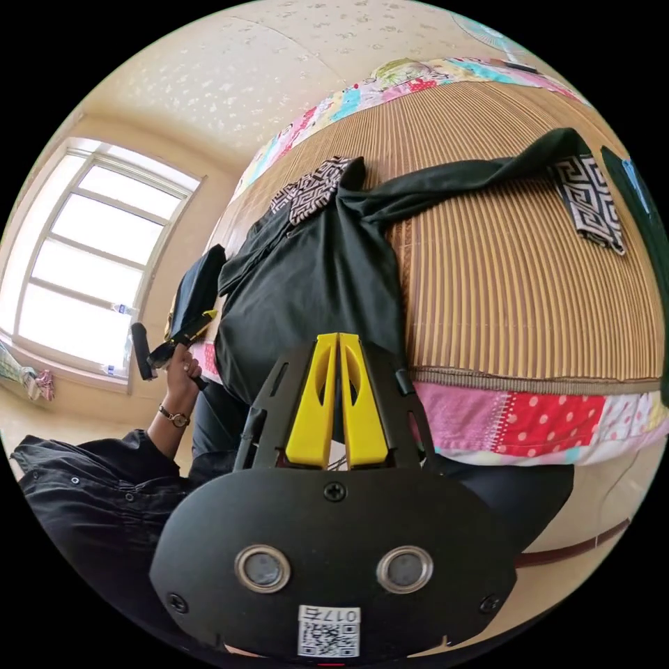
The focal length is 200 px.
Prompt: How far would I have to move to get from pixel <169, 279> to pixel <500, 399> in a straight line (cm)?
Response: About 178.8 centimeters.

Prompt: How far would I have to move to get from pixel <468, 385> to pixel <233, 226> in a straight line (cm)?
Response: About 92.5 centimeters.

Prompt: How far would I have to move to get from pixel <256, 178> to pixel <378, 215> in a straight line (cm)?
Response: About 94.9 centimeters.

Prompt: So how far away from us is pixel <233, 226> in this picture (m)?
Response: The depth is 0.678 meters.

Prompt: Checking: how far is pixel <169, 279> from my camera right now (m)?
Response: I'd say 1.127 meters.

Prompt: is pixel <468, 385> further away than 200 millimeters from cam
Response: No.

